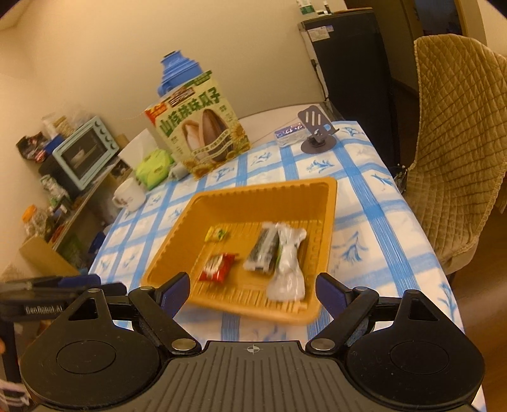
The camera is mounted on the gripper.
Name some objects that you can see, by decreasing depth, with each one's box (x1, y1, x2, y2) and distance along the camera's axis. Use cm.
- green tissue pack: [136, 149, 175, 190], 73.9 cm
- black mini fridge: [300, 9, 400, 170], 67.3 cm
- white mug: [112, 177, 146, 212], 66.2 cm
- sunflower seed bag: [145, 71, 250, 179], 57.8 cm
- orange plastic basket: [142, 177, 337, 324], 45.0 cm
- red snack packet: [199, 253, 235, 283], 34.5 cm
- white plastic packet: [243, 222, 279, 273], 33.7 cm
- white plastic packet: [266, 223, 307, 302], 28.7 cm

